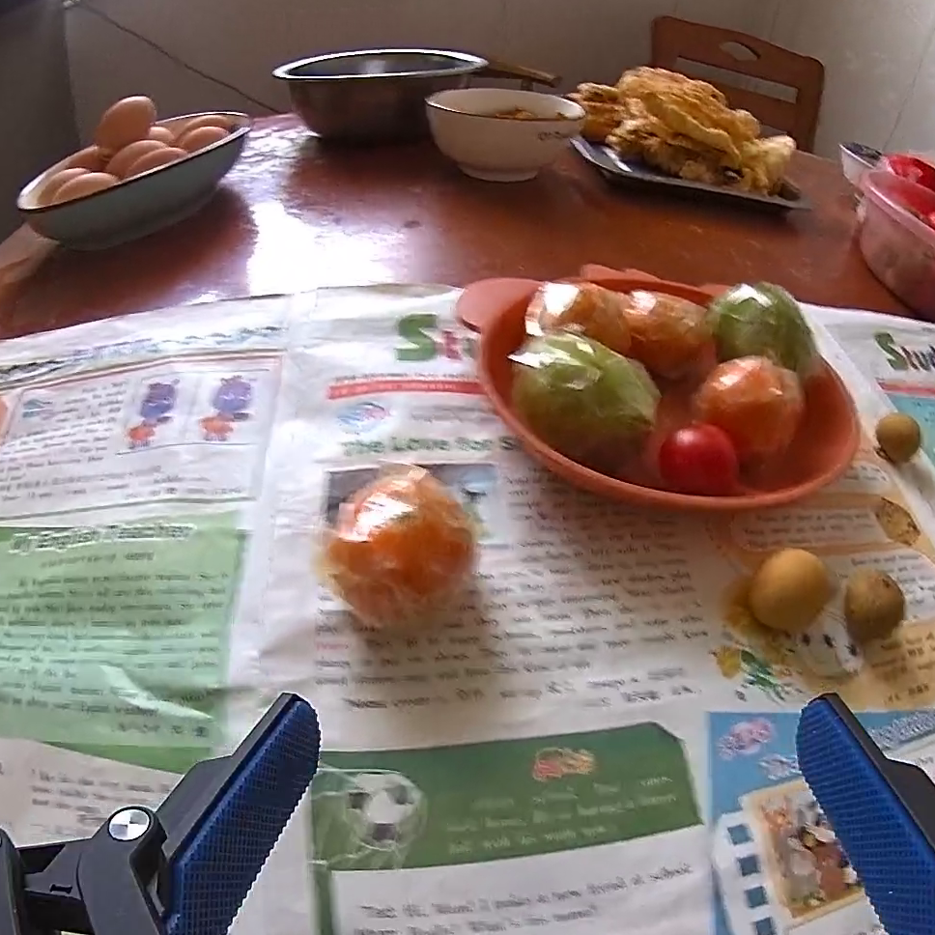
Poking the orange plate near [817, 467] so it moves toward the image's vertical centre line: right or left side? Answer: right
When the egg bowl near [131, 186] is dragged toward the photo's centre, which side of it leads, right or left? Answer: right
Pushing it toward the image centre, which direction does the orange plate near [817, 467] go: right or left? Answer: left
